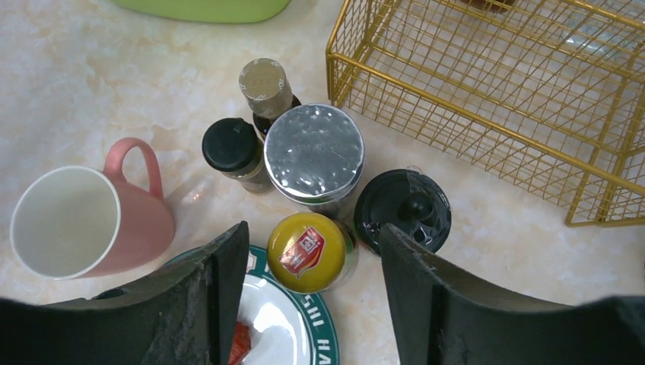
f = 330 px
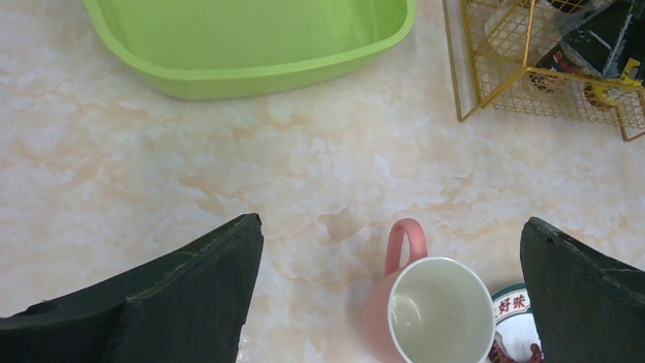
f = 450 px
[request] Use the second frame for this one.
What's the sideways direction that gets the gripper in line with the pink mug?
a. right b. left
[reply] a.
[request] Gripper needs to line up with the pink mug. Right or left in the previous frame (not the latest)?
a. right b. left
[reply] b.
